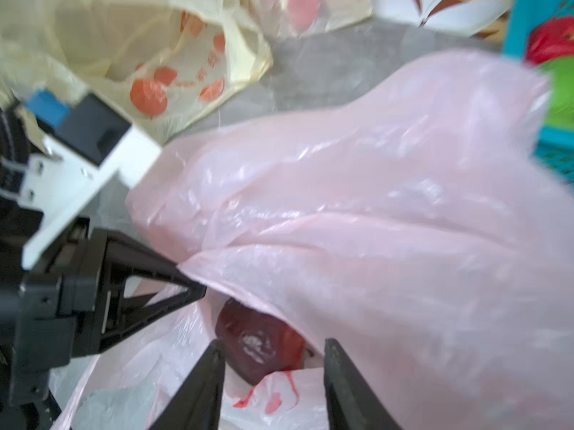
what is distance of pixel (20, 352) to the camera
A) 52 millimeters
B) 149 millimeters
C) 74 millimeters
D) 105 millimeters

D

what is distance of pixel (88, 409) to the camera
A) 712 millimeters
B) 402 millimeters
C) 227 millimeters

C

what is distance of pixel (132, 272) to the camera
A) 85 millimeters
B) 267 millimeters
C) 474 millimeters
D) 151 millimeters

D

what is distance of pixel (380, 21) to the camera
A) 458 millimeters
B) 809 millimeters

A

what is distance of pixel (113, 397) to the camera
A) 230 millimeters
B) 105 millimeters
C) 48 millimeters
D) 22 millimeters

A

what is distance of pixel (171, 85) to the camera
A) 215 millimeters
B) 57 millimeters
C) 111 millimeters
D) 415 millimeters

D

